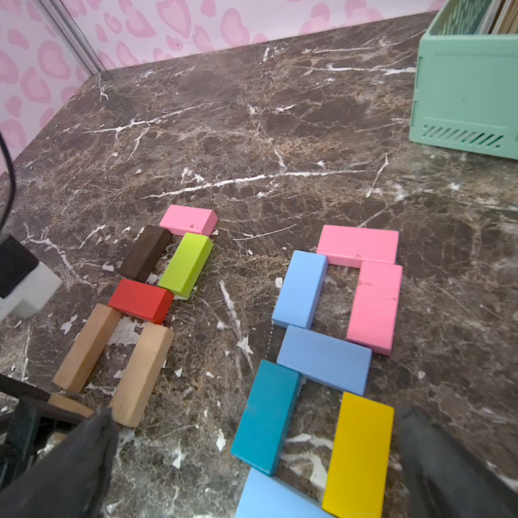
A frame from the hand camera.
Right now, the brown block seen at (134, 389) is 18 cm from the gripper tips.
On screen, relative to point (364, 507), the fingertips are higher.
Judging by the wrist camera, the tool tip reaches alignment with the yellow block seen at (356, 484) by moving down.
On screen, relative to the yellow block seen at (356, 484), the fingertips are higher.
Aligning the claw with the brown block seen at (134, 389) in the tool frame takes 10 cm to the left and 11 cm down.
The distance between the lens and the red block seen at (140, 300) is 28 cm.
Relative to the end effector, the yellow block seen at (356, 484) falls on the right.
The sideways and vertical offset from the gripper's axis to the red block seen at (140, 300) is 11 cm to the left and 7 cm down.
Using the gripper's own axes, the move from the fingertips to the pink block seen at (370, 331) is 8 cm to the right, 5 cm down and 10 cm forward.
